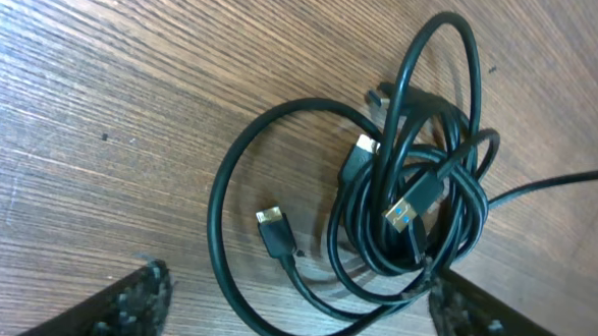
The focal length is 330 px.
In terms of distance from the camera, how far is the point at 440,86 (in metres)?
0.200

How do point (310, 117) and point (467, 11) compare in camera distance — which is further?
point (467, 11)

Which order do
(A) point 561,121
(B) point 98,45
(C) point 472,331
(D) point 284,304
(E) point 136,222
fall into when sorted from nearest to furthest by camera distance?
(C) point 472,331, (B) point 98,45, (E) point 136,222, (D) point 284,304, (A) point 561,121

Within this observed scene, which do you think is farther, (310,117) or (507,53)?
(507,53)

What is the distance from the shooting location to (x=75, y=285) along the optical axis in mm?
142

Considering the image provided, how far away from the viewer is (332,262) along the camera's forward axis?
18.3 cm

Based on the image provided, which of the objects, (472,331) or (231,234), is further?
(231,234)

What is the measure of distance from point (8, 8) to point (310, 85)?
0.382ft

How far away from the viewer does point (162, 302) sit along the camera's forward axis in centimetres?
9.3

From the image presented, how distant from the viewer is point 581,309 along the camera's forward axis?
370 mm

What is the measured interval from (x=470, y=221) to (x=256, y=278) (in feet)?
0.441

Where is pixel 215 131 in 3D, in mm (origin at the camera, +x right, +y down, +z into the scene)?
(-38, -16, 151)

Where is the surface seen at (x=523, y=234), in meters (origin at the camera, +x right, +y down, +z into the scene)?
(0.194, 0.058, 0.281)

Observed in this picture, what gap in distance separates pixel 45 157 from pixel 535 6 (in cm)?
29.2

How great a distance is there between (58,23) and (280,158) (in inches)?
4.04

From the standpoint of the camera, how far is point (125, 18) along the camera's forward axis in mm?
126

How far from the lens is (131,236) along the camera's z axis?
0.147 m

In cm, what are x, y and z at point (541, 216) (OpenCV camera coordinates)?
(21.5, 4.3, 28.7)

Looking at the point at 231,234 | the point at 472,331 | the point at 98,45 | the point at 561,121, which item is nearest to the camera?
the point at 472,331

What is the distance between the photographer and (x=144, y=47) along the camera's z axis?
13.1cm

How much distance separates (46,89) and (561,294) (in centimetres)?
46.1

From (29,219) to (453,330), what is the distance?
0.502 ft

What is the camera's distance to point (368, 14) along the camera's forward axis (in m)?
0.167
